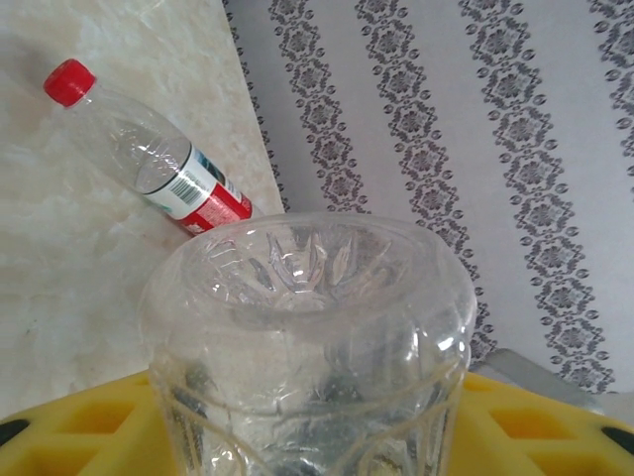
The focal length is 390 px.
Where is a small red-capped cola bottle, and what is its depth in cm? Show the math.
Position in the image: (135, 146)
Edge pixels: (125, 186), (169, 122)
Span in the image = √((169 − 125)² + (186 − 122)²) = 78 px
Actual span ≈ 6.6 cm
Distance from the camera = focal length × actual span ÷ span in the image = 390 × 6.6 ÷ 78 = 33.0 cm
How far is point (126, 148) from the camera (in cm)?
31.2
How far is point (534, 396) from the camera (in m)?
0.07
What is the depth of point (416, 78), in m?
0.56
